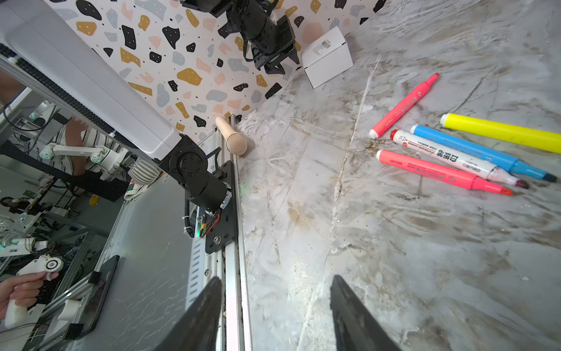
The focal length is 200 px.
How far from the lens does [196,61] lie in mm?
525

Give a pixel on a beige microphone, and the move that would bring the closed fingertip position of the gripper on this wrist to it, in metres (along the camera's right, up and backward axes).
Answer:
[233,136], offset (-0.100, 0.130, -0.353)

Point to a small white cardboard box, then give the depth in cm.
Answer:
[327, 56], 39.6 cm

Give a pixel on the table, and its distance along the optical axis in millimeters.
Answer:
[395, 258], 203 millimeters

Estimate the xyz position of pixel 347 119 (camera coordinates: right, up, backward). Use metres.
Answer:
(0.124, 0.089, -0.342)

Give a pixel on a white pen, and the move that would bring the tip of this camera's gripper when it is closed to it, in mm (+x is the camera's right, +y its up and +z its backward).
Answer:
[449, 155], offset (185, 69, -115)

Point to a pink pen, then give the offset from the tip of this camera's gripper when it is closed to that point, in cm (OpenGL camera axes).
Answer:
[440,171], offset (17.4, 5.3, -11.4)

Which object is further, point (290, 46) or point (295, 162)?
point (290, 46)

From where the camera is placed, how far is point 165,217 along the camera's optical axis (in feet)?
1.709

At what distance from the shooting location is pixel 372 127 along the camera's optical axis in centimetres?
30.4

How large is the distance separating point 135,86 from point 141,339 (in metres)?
0.545

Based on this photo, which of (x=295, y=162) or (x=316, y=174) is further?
(x=295, y=162)

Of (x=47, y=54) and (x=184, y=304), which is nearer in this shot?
(x=47, y=54)

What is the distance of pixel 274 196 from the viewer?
0.344 m

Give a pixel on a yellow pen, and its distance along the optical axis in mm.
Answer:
(500, 132), 199 mm

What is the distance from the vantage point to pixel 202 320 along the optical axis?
0.232 feet

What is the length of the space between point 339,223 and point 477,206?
5.21 inches

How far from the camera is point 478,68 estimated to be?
25.8 centimetres

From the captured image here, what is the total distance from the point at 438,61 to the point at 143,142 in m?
0.455

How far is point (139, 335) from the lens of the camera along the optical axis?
1.139 ft

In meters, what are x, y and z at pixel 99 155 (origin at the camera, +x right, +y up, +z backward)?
(-0.953, 0.094, -1.057)

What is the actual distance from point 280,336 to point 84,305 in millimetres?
598

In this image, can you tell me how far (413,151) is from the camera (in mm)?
248
